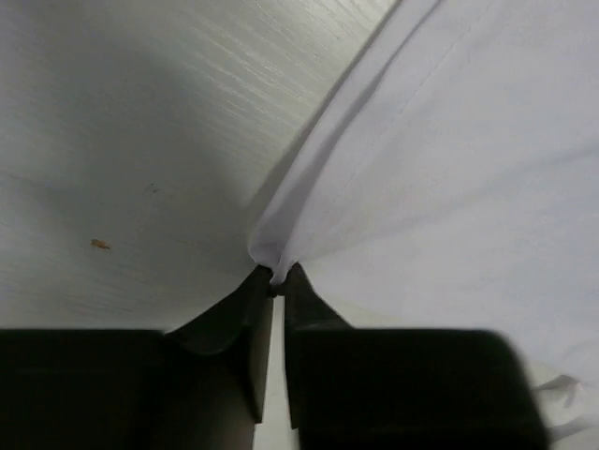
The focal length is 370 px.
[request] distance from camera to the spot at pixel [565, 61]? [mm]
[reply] about 118 mm
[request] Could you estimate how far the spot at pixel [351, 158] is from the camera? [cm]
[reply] about 12.2 cm
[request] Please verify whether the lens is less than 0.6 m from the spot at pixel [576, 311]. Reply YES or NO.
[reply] YES
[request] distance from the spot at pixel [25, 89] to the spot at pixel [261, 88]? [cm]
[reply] about 5.9 cm
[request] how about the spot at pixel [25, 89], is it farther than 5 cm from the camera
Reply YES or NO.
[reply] YES
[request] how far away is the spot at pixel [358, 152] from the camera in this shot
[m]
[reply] about 0.121 m
